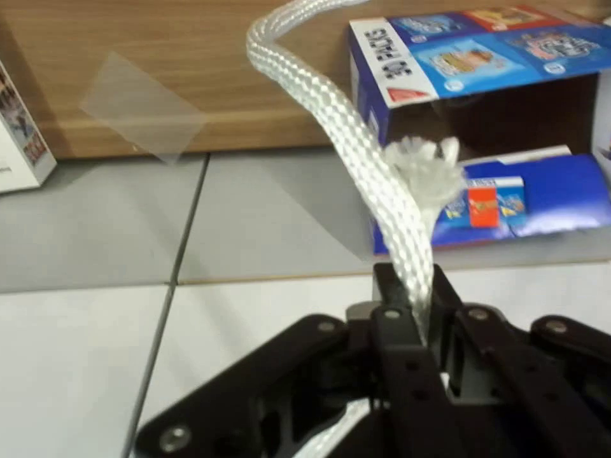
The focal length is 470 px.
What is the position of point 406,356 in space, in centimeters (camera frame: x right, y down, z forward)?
(2.2, 2.8, 10.0)

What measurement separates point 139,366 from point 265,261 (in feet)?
0.525

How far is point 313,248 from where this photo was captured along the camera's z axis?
1.673 ft

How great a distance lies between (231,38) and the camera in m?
0.550

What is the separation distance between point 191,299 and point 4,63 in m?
0.378

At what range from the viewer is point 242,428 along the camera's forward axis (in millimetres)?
87

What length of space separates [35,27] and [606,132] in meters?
0.617

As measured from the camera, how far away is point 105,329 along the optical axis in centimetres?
43.0

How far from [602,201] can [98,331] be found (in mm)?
490

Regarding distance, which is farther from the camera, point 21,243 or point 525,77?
point 21,243

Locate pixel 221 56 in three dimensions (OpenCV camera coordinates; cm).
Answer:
(-9.9, -20.6, 56.3)

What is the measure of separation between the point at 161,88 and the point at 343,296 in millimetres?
349

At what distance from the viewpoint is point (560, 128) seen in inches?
21.04

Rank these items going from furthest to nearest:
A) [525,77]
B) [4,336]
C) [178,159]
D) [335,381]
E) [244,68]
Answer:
[178,159], [244,68], [4,336], [525,77], [335,381]

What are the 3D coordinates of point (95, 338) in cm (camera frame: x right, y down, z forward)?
(-18.7, 9.8, 42.3)

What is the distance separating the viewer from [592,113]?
452 millimetres

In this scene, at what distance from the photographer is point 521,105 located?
601 mm

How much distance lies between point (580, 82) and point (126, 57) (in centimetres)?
50.3

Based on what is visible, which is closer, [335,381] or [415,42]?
[335,381]

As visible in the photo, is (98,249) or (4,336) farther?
(98,249)

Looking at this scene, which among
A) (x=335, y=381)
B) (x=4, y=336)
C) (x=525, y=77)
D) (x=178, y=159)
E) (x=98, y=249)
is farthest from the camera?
(x=178, y=159)

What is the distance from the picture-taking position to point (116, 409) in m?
0.367

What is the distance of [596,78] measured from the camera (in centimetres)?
42.2
